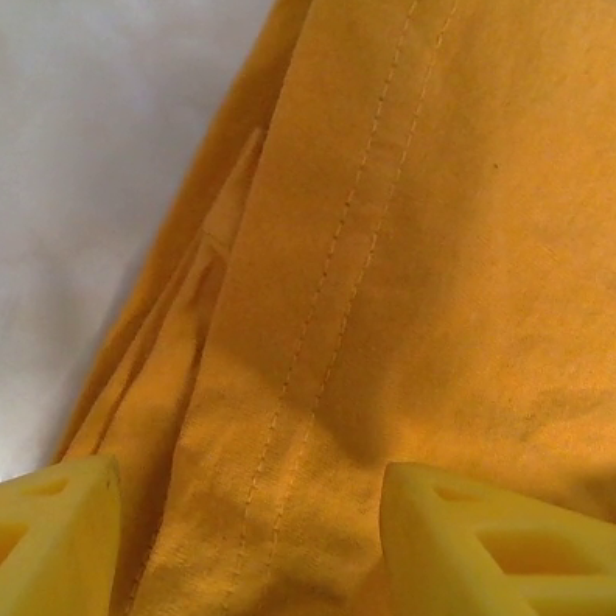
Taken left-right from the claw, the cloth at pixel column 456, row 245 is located 3.6 centimetres right.
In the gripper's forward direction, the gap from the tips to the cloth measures 3.1 centimetres.
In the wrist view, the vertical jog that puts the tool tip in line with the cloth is 2.7 centimetres up.
